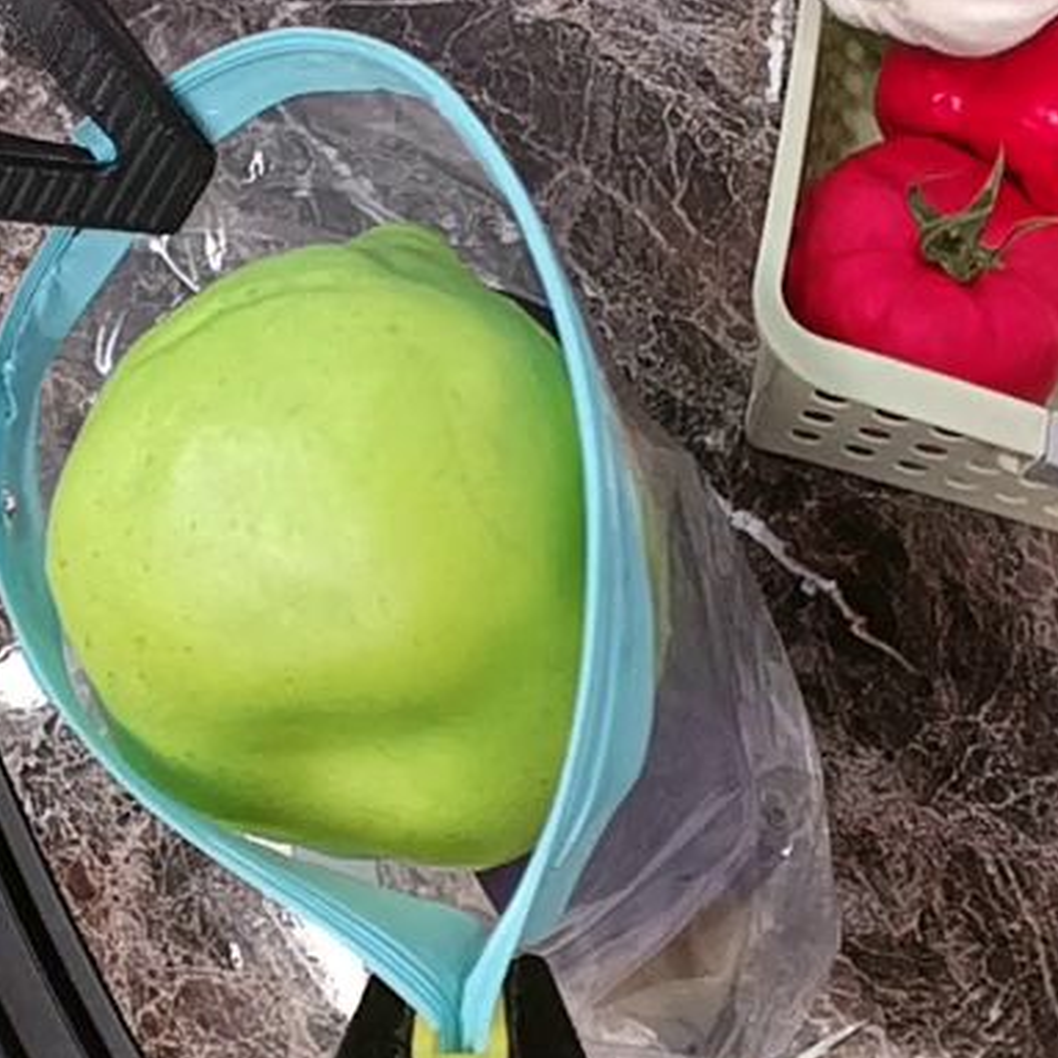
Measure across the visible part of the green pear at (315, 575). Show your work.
Physical span: about 5.9 cm
Opposite edges: (291, 840), (345, 246)
Apparent span = sqrt((345 - 291)^2 + (840 - 246)^2) = 596 px
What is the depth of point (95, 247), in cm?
14.4
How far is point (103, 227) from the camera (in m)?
0.14
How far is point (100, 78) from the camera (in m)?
0.12
